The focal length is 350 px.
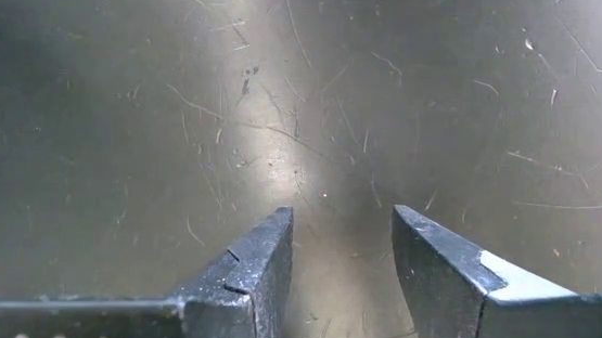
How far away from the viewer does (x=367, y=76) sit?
20.9 centimetres

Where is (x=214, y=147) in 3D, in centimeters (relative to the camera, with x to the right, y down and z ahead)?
(-5.4, -1.3, 22.2)

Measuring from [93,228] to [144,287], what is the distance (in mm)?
52

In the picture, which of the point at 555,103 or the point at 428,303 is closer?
the point at 428,303

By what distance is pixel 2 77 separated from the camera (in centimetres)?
24.7

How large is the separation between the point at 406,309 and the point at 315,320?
5.4cm

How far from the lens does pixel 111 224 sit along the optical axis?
0.231m

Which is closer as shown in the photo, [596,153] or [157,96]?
[596,153]

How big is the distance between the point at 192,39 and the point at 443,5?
0.156 m

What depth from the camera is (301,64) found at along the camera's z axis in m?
0.216

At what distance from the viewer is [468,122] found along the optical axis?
0.652 feet

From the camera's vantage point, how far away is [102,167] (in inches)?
9.20

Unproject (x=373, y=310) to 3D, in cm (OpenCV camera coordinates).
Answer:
(4.3, 8.3, 20.3)

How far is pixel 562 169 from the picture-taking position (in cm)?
18.9

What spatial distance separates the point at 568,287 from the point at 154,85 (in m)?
0.275

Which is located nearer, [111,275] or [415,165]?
[415,165]

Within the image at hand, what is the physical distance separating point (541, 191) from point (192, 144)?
209 mm

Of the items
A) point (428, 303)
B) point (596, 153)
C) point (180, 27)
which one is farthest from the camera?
point (180, 27)

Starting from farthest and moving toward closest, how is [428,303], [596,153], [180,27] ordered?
[180,27]
[596,153]
[428,303]

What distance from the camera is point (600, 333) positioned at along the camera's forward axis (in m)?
0.039

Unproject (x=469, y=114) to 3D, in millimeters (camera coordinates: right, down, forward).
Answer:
(98, -32, 199)

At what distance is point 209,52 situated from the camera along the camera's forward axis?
0.738 ft

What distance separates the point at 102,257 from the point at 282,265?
19.5cm
